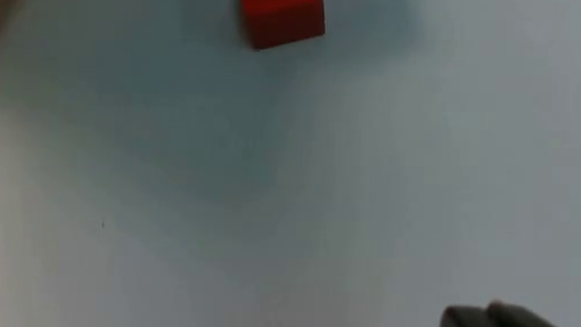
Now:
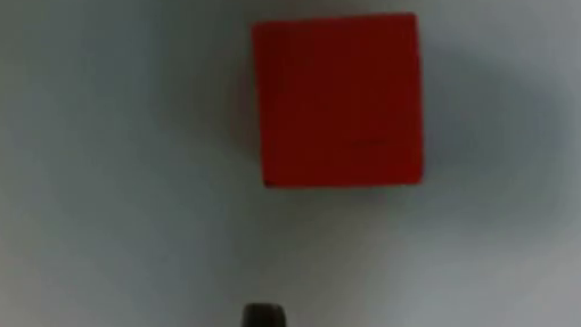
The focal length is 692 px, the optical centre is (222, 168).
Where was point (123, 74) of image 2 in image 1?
[172, 20]
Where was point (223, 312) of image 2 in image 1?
[245, 134]
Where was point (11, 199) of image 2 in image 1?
[115, 97]
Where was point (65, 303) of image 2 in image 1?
[151, 149]
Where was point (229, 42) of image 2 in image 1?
out of view
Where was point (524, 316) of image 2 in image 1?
[417, 98]
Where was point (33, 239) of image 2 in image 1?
[129, 117]
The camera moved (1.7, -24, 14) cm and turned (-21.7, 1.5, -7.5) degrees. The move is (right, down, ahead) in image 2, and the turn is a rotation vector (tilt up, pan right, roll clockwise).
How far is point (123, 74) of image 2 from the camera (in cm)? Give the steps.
Match in image 1: (172, 20)
Lens distortion: small
Corrected for the turn = (172, 20) rotated by (21.7, -1.5, 7.5) degrees = (186, -303)
Parallax in y = -303 − 74 = -377 px
Pixels from centre = -303 − 168 = -471 px
Depth = (focal length × move down − pixels from centre × move ahead) ÷ parallax = (692 × (-24) − (-471) × 14) ÷ (-377) = (-16608 − (-6594)) ÷ (-377) = -10014 ÷ (-377) = 26.6 cm
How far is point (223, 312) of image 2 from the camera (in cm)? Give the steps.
Match in image 1: (245, 134)
Lens distortion: small
Corrected for the turn = (245, 134) rotated by (21.7, -1.5, 7.5) degrees = (251, -144)
Parallax in y = -144 − 312 = -456 px
Pixels from centre = -144 − 168 = -312 px
Depth = (focal length × move down − pixels from centre × move ahead) ÷ parallax = (692 × (-24) − (-312) × 14) ÷ (-456) = (-16608 − (-4368)) ÷ (-456) = -12240 ÷ (-456) = 26.8 cm
